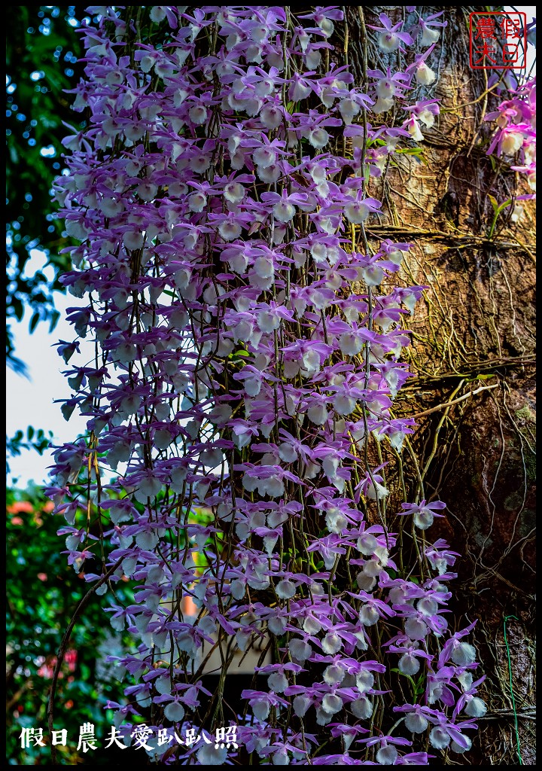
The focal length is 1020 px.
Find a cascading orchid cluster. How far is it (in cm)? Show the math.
Position in the image: (254, 384)
Edges: (205, 6), (302, 762)
Span in the image = √((302 - 205)² + (762 - 6)²) = 762 px
Real span ≈ 78.0 cm
Depth = focal length · real span / span in the image = 1020 · 78.0 / 762 = 104.4 cm
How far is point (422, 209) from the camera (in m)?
1.220
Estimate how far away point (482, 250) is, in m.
1.227
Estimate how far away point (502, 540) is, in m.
1.155
